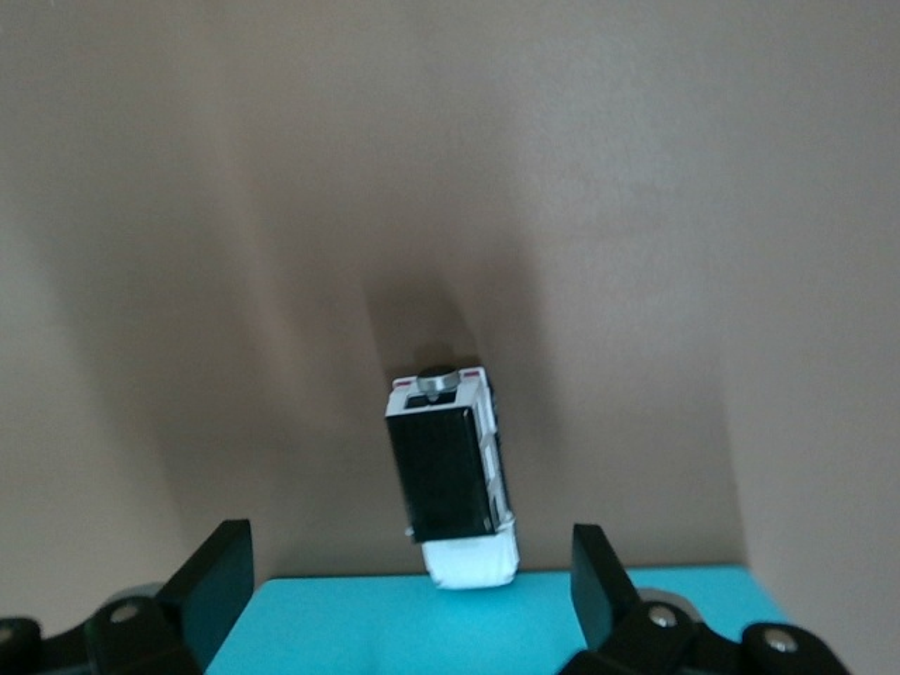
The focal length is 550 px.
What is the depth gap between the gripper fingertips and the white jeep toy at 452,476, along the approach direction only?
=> 10 cm
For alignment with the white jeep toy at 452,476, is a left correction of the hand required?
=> no
